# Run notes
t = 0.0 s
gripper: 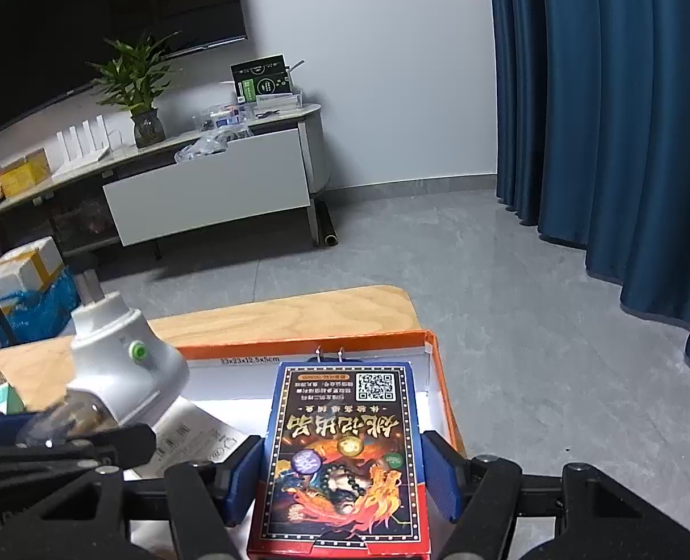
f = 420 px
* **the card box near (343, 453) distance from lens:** 124 millimetres
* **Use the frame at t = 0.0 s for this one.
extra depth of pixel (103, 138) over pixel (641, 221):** 548 millimetres
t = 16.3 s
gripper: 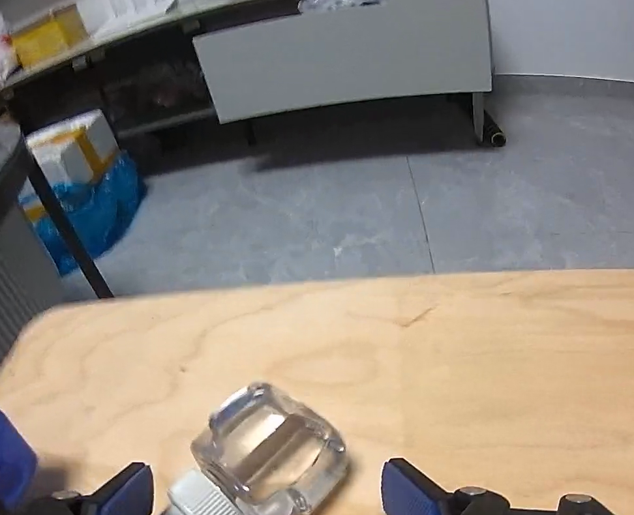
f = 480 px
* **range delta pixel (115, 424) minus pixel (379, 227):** -746 millimetres
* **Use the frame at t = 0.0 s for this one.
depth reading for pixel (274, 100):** 1322 millimetres
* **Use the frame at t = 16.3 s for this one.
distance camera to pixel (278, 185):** 1135 millimetres
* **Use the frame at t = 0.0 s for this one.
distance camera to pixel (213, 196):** 1165 millimetres
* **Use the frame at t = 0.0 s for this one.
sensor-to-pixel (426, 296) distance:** 1072 millimetres
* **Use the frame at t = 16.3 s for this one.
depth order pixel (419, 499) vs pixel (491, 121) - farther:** pixel (491, 121)
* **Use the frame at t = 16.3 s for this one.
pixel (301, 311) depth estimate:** 228 millimetres
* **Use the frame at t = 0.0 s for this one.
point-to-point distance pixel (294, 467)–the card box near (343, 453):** 16 millimetres
